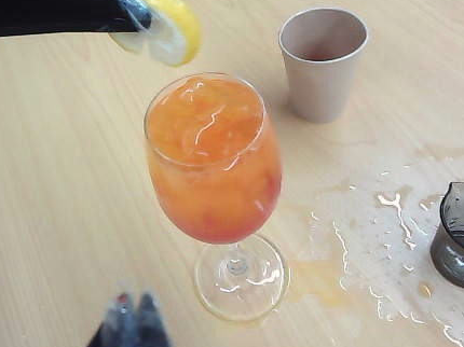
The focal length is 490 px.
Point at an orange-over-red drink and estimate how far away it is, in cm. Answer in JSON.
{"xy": [214, 155], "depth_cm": 24.2}
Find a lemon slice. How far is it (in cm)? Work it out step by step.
Pixel: (173, 37)
Opposite edges: (129, 13), (200, 39)
Span in the image = √((200 - 129)² + (39 - 13)²) = 76 px
True span ≈ 3.4 cm
Distance = focal length × true span / span in the image = 490 × 3.4 / 76 = 21.9 cm
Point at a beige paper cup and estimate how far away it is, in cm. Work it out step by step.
Pixel: (324, 40)
Opposite edges: (297, 114), (333, 8)
Span in the image = √((333 - 297)² + (114 - 8)²) = 112 px
True span ≈ 10.8 cm
Distance = focal length × true span / span in the image = 490 × 10.8 / 112 = 47.2 cm
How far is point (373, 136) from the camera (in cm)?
46.9
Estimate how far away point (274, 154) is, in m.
0.26
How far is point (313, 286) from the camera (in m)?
0.39
